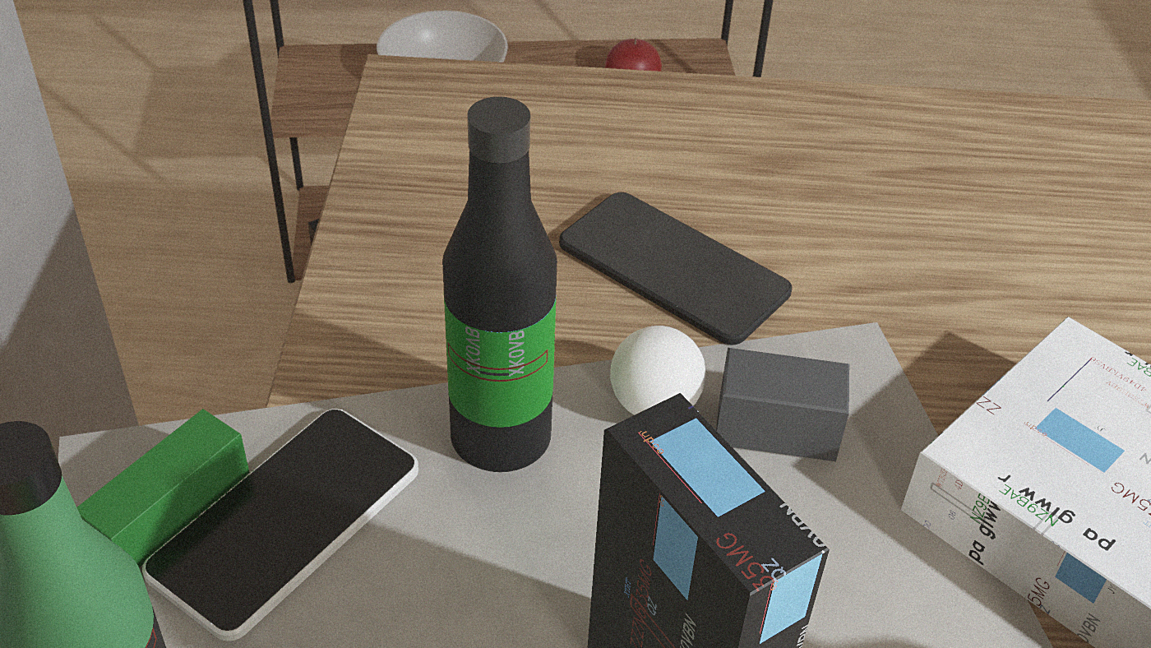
Query: Need the farther of the phone at <677, 267> and the bottle at <500, 300> from the camera.
Result: The phone
Query: Teleop here, how wide is the bottle at <500, 300> so I can set the jaws?
Result: 0.058 m
Query: How far does the camera sit from the ball?
Result: 0.770 m
Query: depth from camera for the block at <168, 486>
Result: 0.716 m
